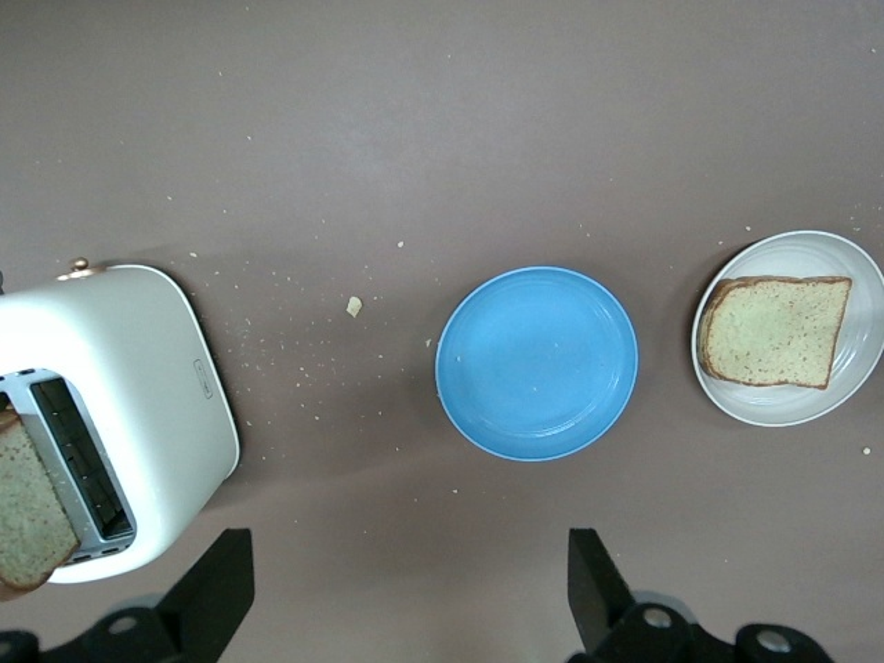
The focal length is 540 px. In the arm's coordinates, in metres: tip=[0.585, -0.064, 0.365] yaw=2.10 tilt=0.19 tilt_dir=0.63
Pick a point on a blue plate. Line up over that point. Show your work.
Blue plate: at (539, 351)
Where the gripper would land: (427, 297)
Gap right in the picture ≈ 0.110 m
Gap up in the picture ≈ -0.056 m
Picture right, in the arm's axes = (cos(yaw), sin(yaw)) = (cos(2.10), sin(2.10)) = (-0.505, 0.863)
Picture up, in the arm's axes = (-sin(yaw), cos(yaw)) = (-0.863, -0.505)
Move = gap right × picture right + gap up × picture up = 0.110 × (-0.505, 0.863) + (-0.056) × (-0.863, -0.505) = (-0.007, 0.123) m
Target = tip + move = (0.585, -0.064) + (-0.007, 0.123) = (0.578, 0.059) m
Length of the move = √((-0.007)² + 0.123²) = 0.123 m
Lined up to begin with (within 0.02 m)? 0.123 ≥ 0.02, so no
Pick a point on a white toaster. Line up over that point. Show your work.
White toaster: at (108, 376)
Where the gripper would land: (427, 297)
Gap right in the picture ≈ -0.223 m
Gap up in the picture ≈ -0.018 m
Picture right, in the arm's axes = (cos(yaw), sin(yaw)) = (cos(2.10), sin(2.10)) = (-0.505, 0.863)
Picture up, in the arm's axes = (-sin(yaw), cos(yaw)) = (-0.863, -0.505)
Move = gap right × picture right + gap up × picture up = -0.223 × (-0.505, 0.863) + (-0.018) × (-0.863, -0.505) = (0.128, -0.183) m
Target = tip + move = (0.585, -0.064) + (0.128, -0.183) = (0.713, -0.247) m
Length of the move = √(0.128² + (-0.183)²) = 0.223 m
Lined up to begin with (within 0.02 m)? 0.223 ≥ 0.02, so no
